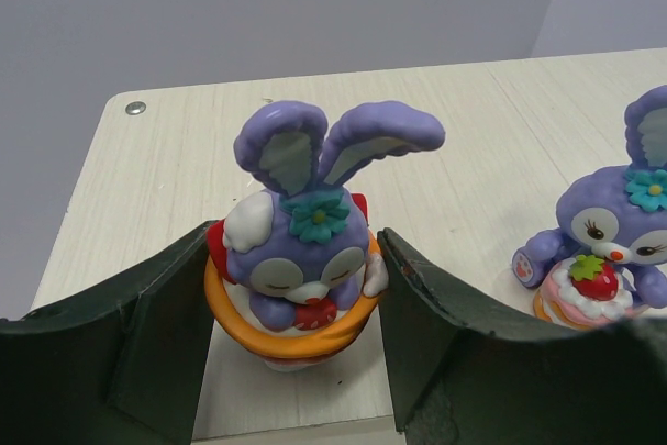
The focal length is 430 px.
**If I nudge the small shiny metal screw located at (x=137, y=107) closer to the rabbit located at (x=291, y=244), which way does it travel in the photo, right or left?
A) left B) right**
B

**A cursor meant for the rabbit was placed on the small shiny metal screw located at (x=137, y=107) by mistake. Which direction, as seen in this photo, corrects it: right or left?
A) right B) left**
A

**Cropping away the upper part of the picture bit by bit, which of the small shiny metal screw located at (x=137, y=107) or the rabbit is the last to remain?
A) the rabbit B) the small shiny metal screw**
A

**Which statement about distance from the camera is false: the rabbit is nearer or the small shiny metal screw located at (x=137, y=107) is nearer?
A) the rabbit is nearer B) the small shiny metal screw is nearer**
B

